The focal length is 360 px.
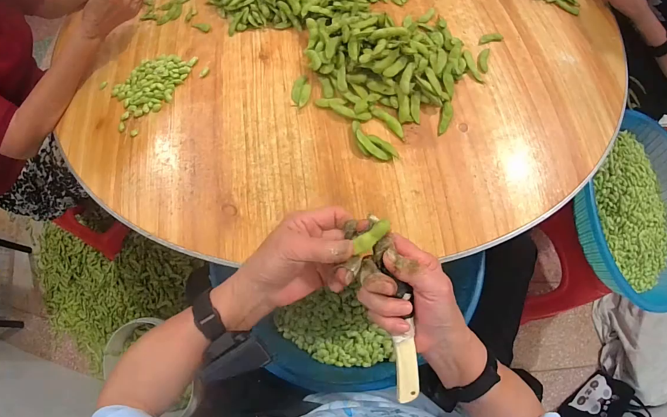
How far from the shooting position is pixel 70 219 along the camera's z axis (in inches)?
45.84

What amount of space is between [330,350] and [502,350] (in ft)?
0.946

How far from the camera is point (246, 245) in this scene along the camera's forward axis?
1.284 ft

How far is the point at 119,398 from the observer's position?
0.287 m

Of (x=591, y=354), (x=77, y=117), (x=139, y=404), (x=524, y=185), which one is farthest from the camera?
(x=591, y=354)

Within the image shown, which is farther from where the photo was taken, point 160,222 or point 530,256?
point 530,256

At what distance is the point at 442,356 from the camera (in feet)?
1.050

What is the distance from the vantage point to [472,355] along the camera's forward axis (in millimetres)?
318

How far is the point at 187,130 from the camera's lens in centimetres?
43.8

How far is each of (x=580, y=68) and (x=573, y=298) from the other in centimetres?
52.6

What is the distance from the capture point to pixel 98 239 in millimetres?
1169

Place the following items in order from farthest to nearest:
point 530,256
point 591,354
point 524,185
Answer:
point 591,354 → point 530,256 → point 524,185

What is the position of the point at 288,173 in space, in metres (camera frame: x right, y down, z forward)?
(-0.052, -0.041, 0.414)

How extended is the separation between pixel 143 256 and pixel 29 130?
27.09 inches

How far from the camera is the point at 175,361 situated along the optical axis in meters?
0.298

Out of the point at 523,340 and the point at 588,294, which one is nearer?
the point at 588,294

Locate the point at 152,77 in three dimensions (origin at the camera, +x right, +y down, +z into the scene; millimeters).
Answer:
(-255, -193, 445)

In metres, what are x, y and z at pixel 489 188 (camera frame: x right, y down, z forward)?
(0.184, -0.025, 0.397)

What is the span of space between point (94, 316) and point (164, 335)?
1.088 m

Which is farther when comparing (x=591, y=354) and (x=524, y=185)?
(x=591, y=354)

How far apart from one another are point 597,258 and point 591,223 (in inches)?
2.68

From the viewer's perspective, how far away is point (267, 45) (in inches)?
18.48

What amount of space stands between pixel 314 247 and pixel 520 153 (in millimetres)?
289
